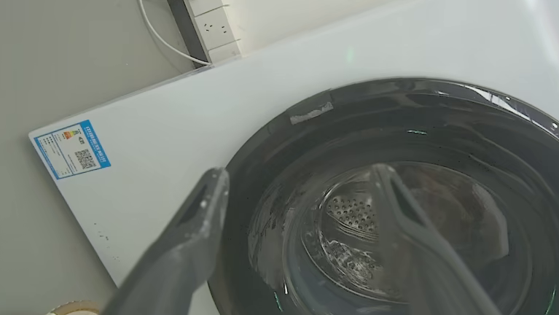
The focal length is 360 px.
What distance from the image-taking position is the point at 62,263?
0.572 metres

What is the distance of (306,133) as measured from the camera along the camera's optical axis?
0.383 metres

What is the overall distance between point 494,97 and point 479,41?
56 millimetres

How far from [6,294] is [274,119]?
43.3cm

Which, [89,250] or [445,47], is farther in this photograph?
[89,250]

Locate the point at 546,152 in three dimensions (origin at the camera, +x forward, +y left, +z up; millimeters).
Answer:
(324, -258, 5)

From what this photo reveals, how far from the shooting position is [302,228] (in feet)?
1.574

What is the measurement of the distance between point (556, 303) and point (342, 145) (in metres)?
0.311

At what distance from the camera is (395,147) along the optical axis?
37.4cm

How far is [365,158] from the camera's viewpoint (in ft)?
1.279

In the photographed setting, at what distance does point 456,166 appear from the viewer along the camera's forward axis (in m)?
0.367

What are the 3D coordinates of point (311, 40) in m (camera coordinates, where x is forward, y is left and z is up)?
(0.379, -0.035, 0.125)

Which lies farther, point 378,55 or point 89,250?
point 89,250

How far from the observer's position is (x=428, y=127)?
353 mm

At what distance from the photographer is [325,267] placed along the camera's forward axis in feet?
1.745

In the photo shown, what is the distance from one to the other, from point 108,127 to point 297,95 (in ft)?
0.895

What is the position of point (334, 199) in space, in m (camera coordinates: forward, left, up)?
(0.450, -0.070, -0.053)

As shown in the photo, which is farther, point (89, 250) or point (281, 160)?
point (89, 250)

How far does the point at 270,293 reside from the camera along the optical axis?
1.670 feet

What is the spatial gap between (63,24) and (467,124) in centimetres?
70.1

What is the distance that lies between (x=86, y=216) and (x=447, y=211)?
0.535 metres
